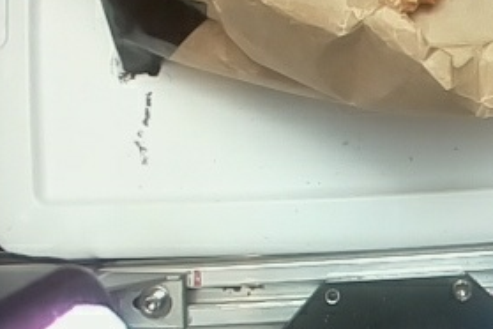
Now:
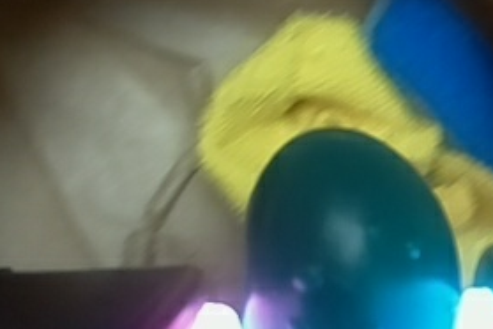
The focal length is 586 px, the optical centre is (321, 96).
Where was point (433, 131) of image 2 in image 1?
out of view
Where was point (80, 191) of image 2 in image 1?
out of view
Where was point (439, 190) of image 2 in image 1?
out of view
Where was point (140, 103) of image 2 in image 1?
out of view
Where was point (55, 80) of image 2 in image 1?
out of view
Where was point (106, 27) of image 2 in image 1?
out of view
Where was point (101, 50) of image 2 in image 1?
out of view
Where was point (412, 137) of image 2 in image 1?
out of view
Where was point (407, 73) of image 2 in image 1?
out of view
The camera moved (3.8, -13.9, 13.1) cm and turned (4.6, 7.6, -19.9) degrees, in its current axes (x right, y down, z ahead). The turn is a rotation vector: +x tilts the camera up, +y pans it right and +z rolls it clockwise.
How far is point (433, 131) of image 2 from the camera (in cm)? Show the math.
Same point in image 1: out of view, so can't triangulate
Estimated depth ~ 16.5 cm
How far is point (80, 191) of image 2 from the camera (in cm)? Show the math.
Same point in image 1: out of view, so can't triangulate
Estimated depth ~ 17.2 cm
